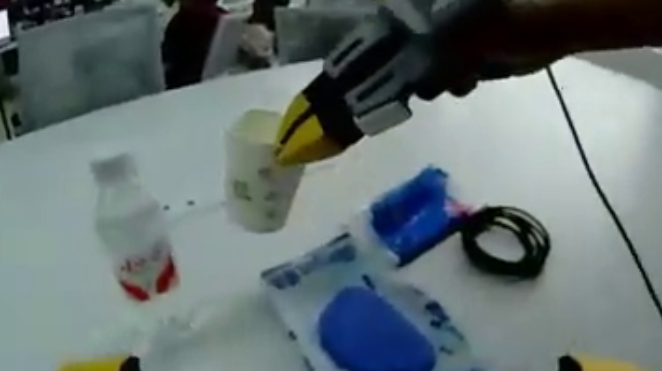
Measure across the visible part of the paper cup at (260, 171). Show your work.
Physical size ≈ 5.8 cm
Endpoints: (226, 171), (301, 171)
Apparent size = 301 - 226 = 75 px
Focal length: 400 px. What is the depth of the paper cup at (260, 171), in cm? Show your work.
Distance from the camera = focal length * physical size / apparent size = 400 * 5.8 / 75 = 30.9 cm
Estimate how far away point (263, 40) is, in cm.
182.8
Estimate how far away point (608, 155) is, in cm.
65.3
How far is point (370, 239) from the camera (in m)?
0.41
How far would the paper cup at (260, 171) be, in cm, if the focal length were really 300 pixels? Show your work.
Distance from the camera = focal length * physical size / apparent size = 300 * 5.8 / 75 = 23.2 cm
